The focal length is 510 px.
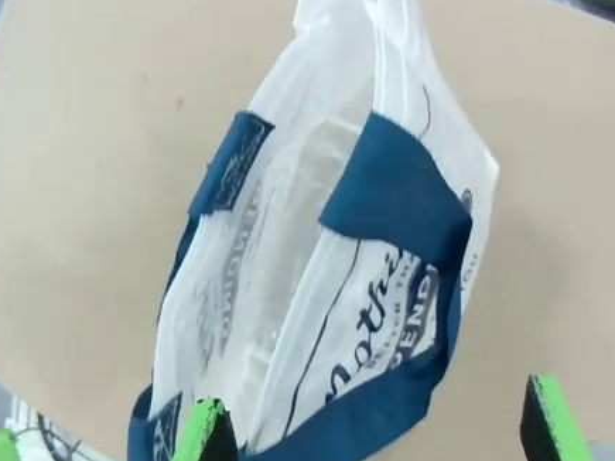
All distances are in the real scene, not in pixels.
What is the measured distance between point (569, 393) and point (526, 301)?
9.0 centimetres

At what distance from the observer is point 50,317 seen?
54.1 cm

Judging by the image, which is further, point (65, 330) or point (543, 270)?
point (65, 330)

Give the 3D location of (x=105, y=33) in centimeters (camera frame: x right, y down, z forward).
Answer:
(-24.2, -23.9, 55.5)

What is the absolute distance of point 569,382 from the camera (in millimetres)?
386

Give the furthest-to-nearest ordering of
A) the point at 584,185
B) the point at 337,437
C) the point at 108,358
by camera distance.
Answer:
the point at 108,358 > the point at 584,185 > the point at 337,437

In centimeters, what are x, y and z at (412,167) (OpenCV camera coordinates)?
(3.6, -2.2, 17.6)

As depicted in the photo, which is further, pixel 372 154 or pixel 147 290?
pixel 147 290

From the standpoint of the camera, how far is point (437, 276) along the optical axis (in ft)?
0.925

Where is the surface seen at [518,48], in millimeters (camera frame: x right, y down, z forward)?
(185, -165, 413)

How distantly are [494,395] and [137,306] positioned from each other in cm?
35.8

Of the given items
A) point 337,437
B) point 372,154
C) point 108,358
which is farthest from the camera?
point 108,358

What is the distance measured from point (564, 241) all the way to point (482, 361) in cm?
12.4

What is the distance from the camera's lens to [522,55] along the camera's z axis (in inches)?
16.21

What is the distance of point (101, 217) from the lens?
0.532 m

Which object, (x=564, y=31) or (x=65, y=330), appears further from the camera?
(x=65, y=330)

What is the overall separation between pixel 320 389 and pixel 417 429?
0.798 feet

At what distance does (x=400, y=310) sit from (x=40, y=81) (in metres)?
0.547

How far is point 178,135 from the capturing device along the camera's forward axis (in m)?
0.513

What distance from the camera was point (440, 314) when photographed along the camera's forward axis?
11.33 inches

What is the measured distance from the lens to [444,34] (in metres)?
0.433

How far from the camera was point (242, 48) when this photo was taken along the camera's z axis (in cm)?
50.1

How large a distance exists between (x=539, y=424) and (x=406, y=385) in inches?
6.59
